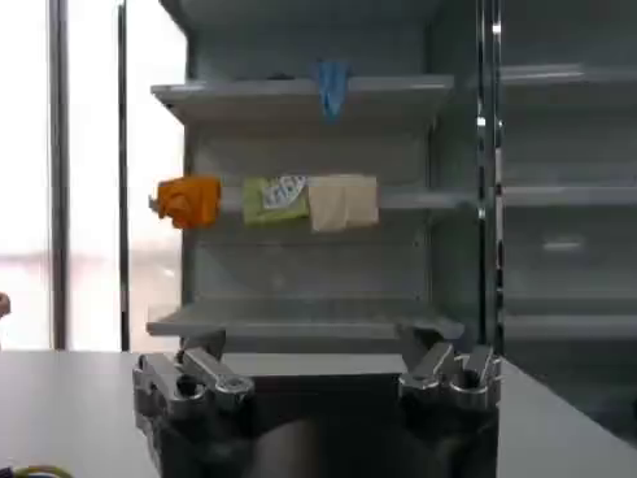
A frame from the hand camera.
Input: Depth of pixel x=575, y=268 from the viewer (m)?
Output: around 1.55 metres
Input: By how much does the camera's distance to pixel x=341, y=130 exceed its distance to pixel x=337, y=75 (m)?
Output: around 0.36 metres
Input: Pixel x=276, y=37 is how far from the camera (m)?
Output: around 1.64 metres
